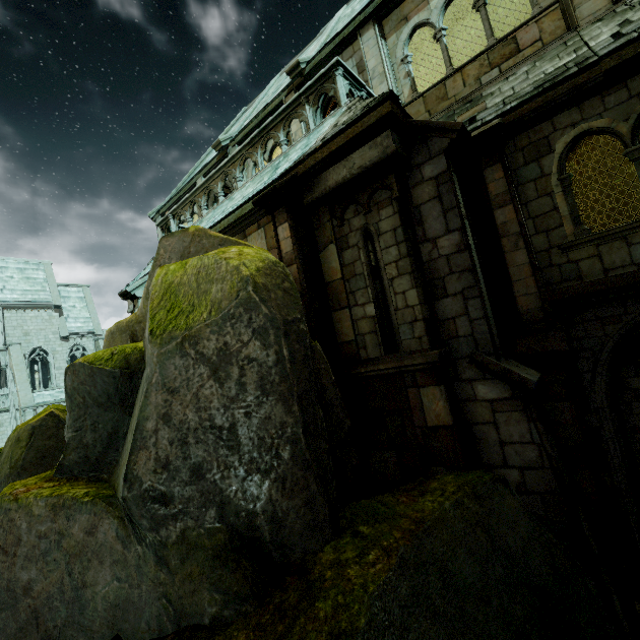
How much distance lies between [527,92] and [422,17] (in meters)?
4.45

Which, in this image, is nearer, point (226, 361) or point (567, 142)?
point (226, 361)

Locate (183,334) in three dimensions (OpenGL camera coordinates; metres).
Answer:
(-1.32, -0.14, -3.13)

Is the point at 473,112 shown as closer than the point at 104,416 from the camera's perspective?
No

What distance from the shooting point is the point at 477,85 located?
25.4 feet

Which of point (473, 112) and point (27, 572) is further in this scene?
point (473, 112)

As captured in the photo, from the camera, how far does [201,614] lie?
8.35 ft

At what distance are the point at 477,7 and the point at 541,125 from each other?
407cm

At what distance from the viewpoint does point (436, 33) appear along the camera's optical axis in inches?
326

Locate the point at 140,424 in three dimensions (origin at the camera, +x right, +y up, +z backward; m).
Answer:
(-1.70, -0.99, -3.07)

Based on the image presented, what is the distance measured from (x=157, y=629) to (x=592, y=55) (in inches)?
384

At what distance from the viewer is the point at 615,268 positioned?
552 centimetres

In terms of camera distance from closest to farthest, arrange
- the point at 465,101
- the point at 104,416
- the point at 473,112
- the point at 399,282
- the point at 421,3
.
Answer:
the point at 104,416 → the point at 399,282 → the point at 473,112 → the point at 465,101 → the point at 421,3

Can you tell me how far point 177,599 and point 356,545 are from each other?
155 centimetres

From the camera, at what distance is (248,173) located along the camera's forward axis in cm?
1309

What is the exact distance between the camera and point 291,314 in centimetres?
316

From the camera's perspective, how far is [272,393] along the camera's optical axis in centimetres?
302

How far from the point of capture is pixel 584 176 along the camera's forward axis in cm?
1199

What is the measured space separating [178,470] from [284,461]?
3.17 feet

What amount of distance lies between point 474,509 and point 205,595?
9.15 feet

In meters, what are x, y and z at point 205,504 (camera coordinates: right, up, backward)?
(-1.02, -1.64, -2.89)

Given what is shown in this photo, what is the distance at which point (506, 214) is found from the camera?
249 inches

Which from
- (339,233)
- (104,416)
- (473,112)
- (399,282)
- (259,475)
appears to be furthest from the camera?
(473,112)
